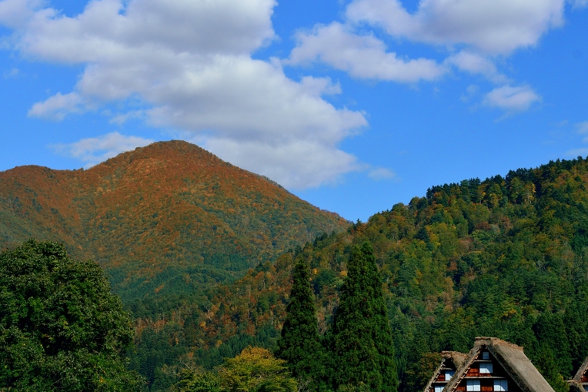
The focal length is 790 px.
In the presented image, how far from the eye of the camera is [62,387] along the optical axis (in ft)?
147

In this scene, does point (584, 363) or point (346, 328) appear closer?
point (346, 328)

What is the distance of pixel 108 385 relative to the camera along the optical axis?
4542cm

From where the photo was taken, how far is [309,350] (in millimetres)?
54547

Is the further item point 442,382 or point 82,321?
point 442,382

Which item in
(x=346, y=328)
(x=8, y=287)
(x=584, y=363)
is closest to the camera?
(x=8, y=287)

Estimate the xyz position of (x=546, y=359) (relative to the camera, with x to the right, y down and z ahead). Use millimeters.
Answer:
(22955, 14822, 70420)

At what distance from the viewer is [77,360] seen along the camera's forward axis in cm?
4475

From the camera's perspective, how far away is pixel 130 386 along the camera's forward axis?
47851 millimetres

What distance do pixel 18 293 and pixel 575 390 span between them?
160 ft

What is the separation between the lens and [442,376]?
6273cm

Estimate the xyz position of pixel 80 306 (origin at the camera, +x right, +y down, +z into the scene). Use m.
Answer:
(-12.14, 6.27, 45.21)

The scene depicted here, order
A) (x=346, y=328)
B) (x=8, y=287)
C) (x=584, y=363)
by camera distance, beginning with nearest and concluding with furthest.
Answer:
(x=8, y=287) < (x=346, y=328) < (x=584, y=363)

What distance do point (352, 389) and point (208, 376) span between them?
930cm

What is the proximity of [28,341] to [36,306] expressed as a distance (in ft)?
6.38

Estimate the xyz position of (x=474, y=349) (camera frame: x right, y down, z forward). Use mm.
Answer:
(12052, 10232, 51985)

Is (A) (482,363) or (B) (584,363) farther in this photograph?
(B) (584,363)

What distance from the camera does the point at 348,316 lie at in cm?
5596

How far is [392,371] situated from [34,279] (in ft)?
84.3

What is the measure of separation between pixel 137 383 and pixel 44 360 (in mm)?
6808

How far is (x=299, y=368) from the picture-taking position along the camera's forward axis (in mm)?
53504

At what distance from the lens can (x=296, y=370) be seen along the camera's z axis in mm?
53478

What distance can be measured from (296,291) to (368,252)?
6.58 meters
